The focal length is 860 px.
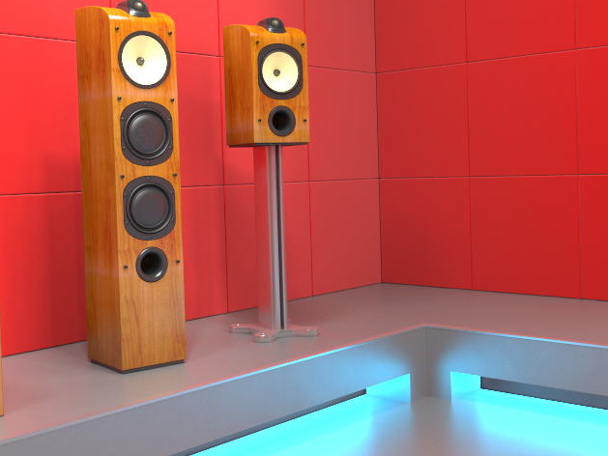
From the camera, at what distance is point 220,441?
2.56 m

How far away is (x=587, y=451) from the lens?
239 cm

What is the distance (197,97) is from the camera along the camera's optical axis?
323 cm

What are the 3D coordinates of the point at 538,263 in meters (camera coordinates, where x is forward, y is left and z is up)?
(3.55, -0.98, -0.15)

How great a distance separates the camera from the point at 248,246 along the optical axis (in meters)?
3.45

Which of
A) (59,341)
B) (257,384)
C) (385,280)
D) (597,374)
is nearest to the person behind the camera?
(257,384)

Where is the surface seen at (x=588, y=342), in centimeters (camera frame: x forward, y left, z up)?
(261, -86, -35)

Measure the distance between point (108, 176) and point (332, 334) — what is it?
944mm

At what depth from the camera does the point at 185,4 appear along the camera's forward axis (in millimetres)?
3173

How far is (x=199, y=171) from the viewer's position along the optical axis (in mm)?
3248

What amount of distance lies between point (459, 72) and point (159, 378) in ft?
6.80

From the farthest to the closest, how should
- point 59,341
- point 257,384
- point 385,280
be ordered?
point 385,280
point 59,341
point 257,384

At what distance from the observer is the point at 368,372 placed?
276 cm

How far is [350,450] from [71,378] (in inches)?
31.8

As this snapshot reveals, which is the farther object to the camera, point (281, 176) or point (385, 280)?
point (385, 280)

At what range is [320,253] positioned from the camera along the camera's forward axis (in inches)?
149

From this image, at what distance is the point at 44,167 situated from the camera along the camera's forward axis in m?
2.77

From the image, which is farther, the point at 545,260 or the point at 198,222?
the point at 545,260

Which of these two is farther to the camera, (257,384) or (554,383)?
(554,383)

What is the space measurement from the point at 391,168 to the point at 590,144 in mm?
974

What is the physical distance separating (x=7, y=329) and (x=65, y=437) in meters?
0.85

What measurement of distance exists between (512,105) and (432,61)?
1.49ft

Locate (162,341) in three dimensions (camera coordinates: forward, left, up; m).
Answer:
(2.47, 0.40, -0.32)
